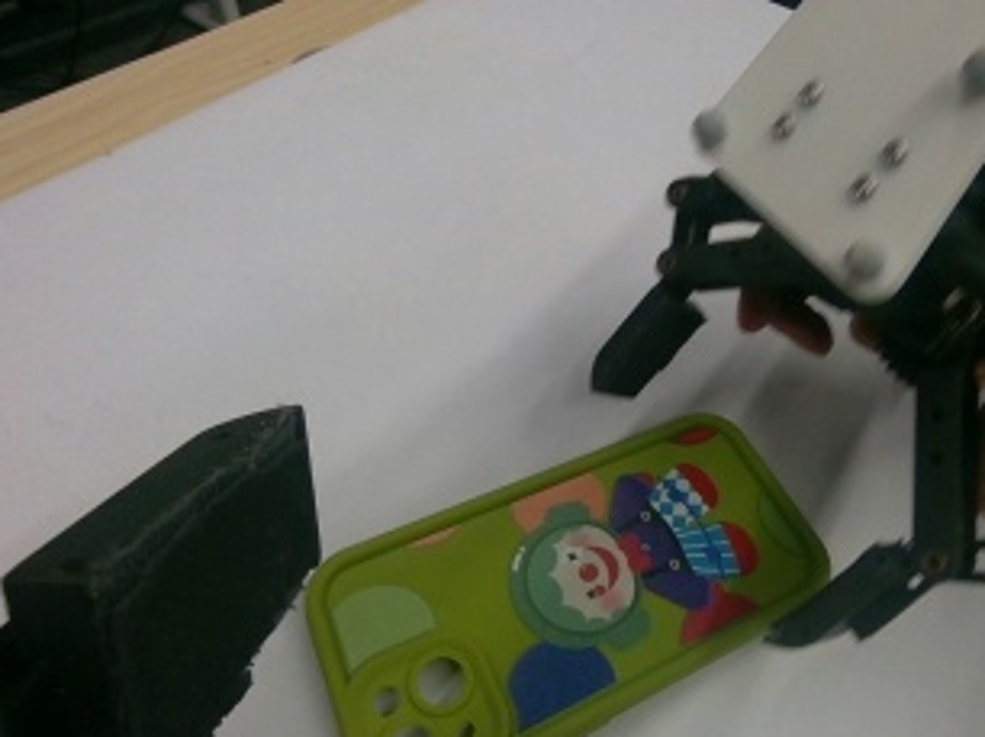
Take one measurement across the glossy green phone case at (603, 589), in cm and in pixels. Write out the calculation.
Physical span ~ 14.9 cm
Edges: (332, 696), (797, 514)
Span in the image = sqrt((797 - 332)**2 + (696 - 514)**2) = 499 px
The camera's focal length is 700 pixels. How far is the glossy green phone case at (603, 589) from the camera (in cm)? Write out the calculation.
Depth = focal length * physical span / span in the image = 700 * 14.9 / 499 = 20.9 cm
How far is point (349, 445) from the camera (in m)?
0.241
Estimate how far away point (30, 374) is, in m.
0.244
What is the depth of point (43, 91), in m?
1.412
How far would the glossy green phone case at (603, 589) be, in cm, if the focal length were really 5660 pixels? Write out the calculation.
Depth = focal length * physical span / span in the image = 5660 * 14.9 / 499 = 169.0 cm
